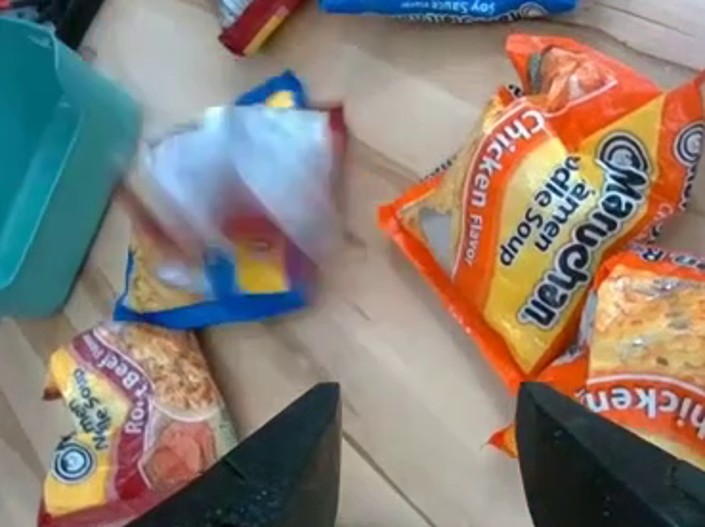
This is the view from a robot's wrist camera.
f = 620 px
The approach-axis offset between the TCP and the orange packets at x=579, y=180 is 13.8 centimetres.
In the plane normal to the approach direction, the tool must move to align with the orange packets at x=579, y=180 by 6.2 centimetres to the right and 2.0 centimetres up.
